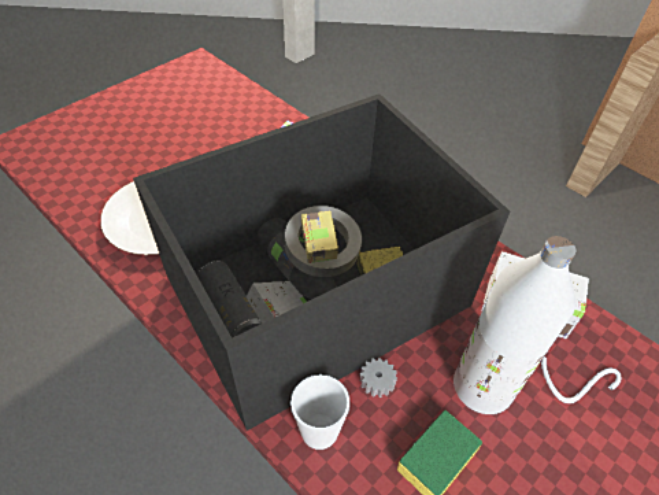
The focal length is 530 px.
Pick the farther one: the bottle @ (517,328) or the box @ (319,236).
The box
Tell me how far into the scene point (278,259) sits, measured from the camera. Measure in cm. Say it as you would aloud.
Eighty-three centimetres
From the camera, how far is the can @ (228,298) (cm)? Say it as you would aloud.
Seventy-nine centimetres
Guess how far point (471,346) is from the lens. Measure in cm. Say it as you would aloud.
Sixty-eight centimetres
Which has the larger depth value, point (81,353) or point (647,177)?
Point (647,177)
depth of point (576,291)
Measure in cm. Say it as you would aloud.
Seventy-nine centimetres
So how far away from us is point (487,174) in this picture (cm)? Say it as you would aloud.
Two hundred forty-six centimetres
How far off is point (195,263) from whoever took this picture (cm)? Say it as you would aloud.
Eighty-eight centimetres
